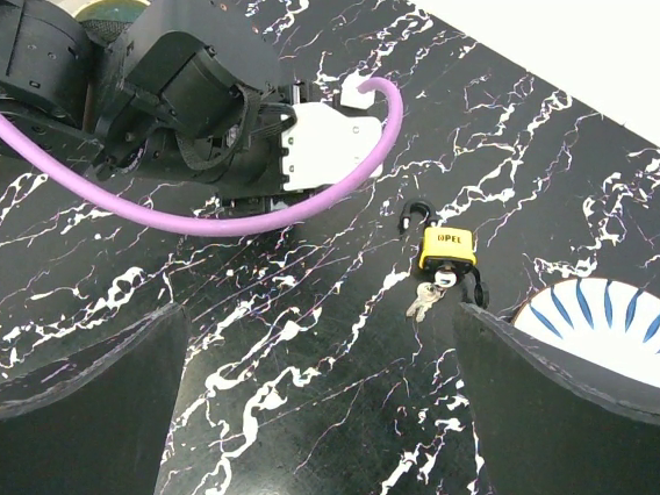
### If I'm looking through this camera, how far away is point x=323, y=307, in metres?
0.419 metres

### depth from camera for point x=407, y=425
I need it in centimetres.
37.6 centimetres

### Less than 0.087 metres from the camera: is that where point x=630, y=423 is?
yes

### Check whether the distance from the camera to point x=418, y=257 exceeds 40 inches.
no

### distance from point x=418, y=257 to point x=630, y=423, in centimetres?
38.7 centimetres

